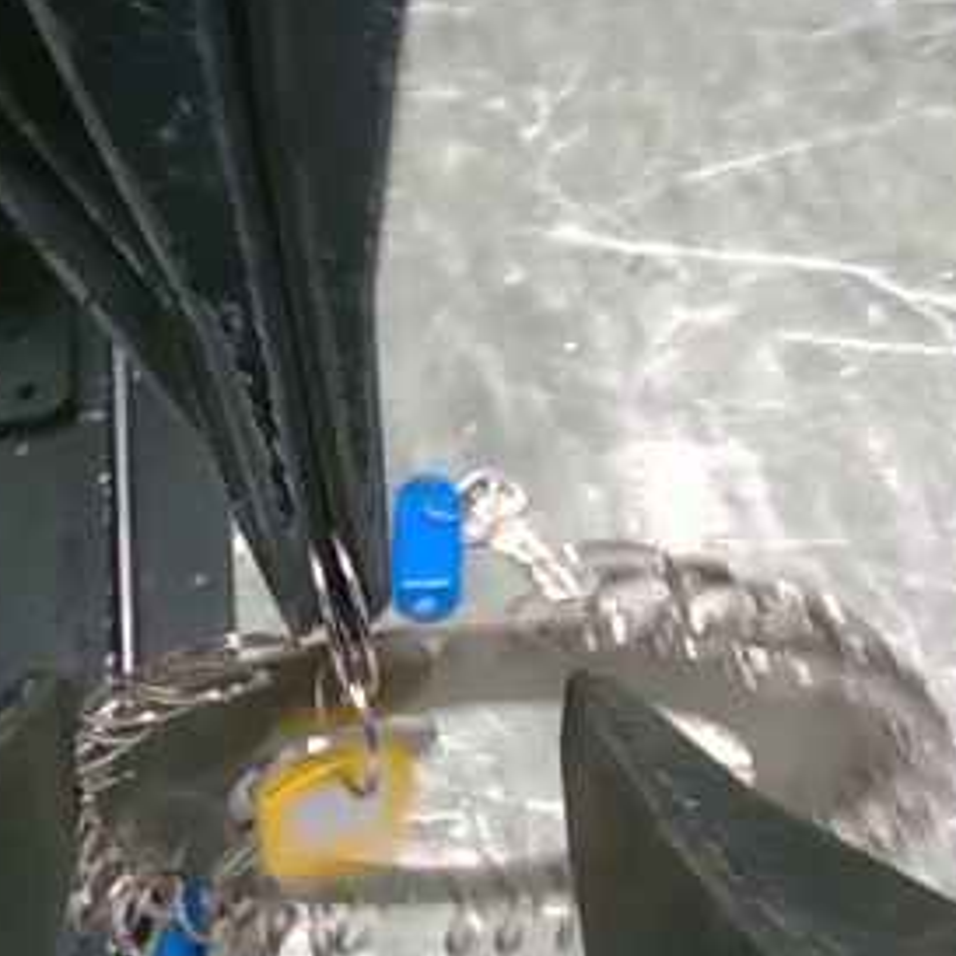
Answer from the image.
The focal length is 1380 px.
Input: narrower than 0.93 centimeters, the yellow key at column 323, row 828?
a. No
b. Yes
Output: a
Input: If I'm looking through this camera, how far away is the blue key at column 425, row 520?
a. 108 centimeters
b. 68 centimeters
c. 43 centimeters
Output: c
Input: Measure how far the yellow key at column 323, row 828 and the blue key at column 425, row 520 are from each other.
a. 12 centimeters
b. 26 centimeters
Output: b
